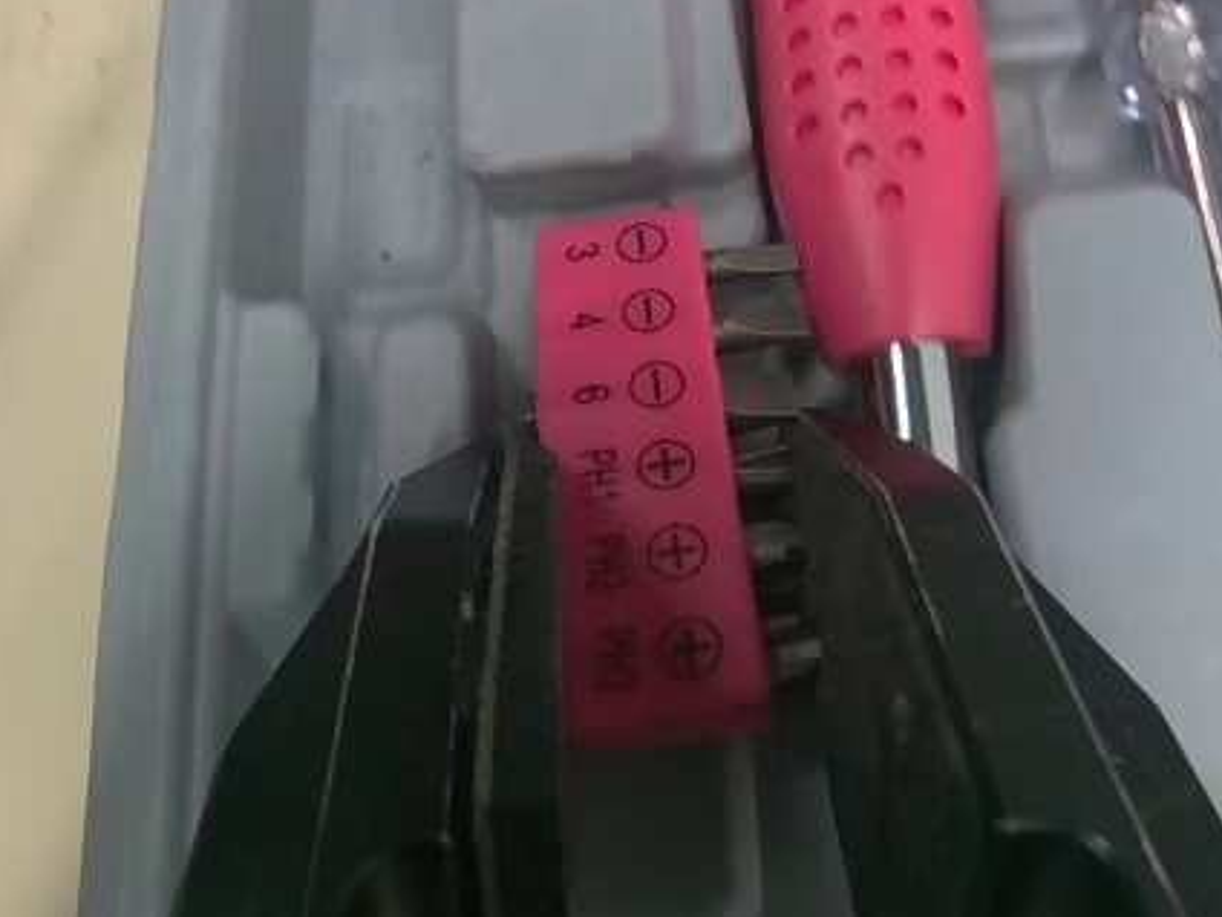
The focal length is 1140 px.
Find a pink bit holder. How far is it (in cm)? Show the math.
Location: (638, 335)
Opposite edges: (617, 216), (673, 741)
Span in pixels = sqrt((673 - 617)**2 + (741 - 216)**2) = 528 px
Actual span ~ 4.8 cm
Distance = focal length * actual span / span in pixels = 1140 * 4.8 / 528 = 10.4 cm
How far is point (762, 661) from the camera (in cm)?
8.8
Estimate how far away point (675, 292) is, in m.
0.104
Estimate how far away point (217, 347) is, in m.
0.112
